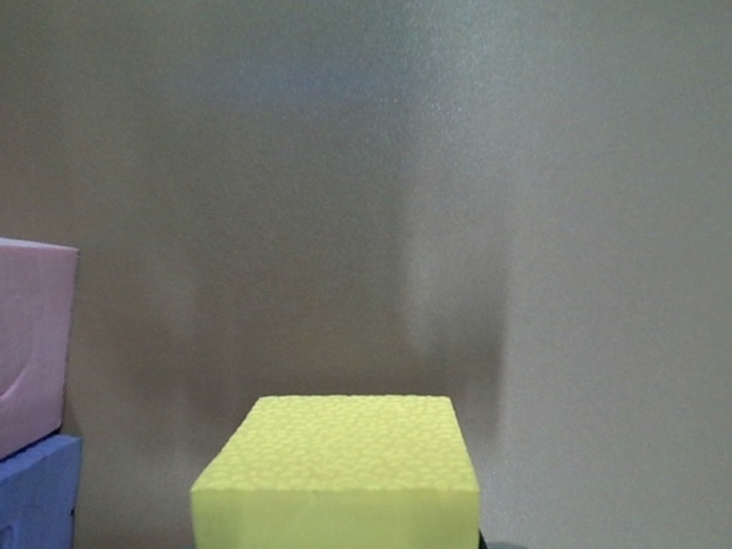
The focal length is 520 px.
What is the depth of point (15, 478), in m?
0.140
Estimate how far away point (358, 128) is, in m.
0.168
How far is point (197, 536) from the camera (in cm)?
10.7
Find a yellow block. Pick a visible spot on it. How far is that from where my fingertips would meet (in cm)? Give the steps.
Where the fingertips would meet: pixel (353, 511), depth ~ 16.4 cm
Yellow block: pixel (335, 510), depth ~ 10.5 cm
Ahead = object depth - fingertip depth = 10.5 - 16.4 = -5.9 cm
Right of the fingertips ~ 0.0 cm
Down from the fingertips ~ -2.1 cm
Total distance = sqrt(ahead**2 + right**2 + down**2) = sqrt((-5.9)**2 + 0.0**2 + (-2.1)**2) = 6.3 cm
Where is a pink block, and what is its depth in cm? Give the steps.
Location: (15, 283)
Opposite edges: (17, 241), (17, 449)
Span in pixels = 449 - 241 = 208 px
Actual span ~ 6.0 cm
Distance from the camera = focal length * actual span / span in pixels = 520 * 6.0 / 208 = 15.0 cm
